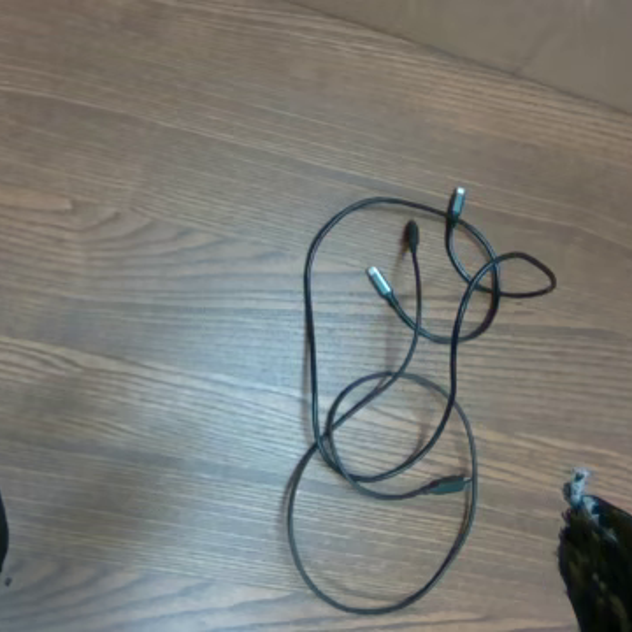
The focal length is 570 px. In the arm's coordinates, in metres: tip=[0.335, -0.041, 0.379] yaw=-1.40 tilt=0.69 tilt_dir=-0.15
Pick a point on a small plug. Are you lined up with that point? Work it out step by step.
Small plug: pixel (381, 283)
Going straight down, the gripper lands at: (169, 447)
Offset right in the image ≈ 0.184 m
Offset up in the image ≈ 0.150 m
Image right, in the arm's axes = (cos(yaw), sin(yaw)) = (cos(-1.40), sin(-1.40)) = (0.170, -0.985)
Image up, in the arm's axes = (-sin(yaw), cos(yaw)) = (0.985, 0.170)
Move = offset right × image right + offset up × image up = 0.184 × (0.170, -0.985) + 0.150 × (0.985, 0.170) = (0.179, -0.156) m
New position = tip + move = (0.335, -0.041) + (0.179, -0.156) = (0.514, -0.197) m
Length of the move = √(0.179² + (-0.156)²) = 0.237 m
Lined up (within 0.02 m)? 0.237 ≥ 0.02, so no
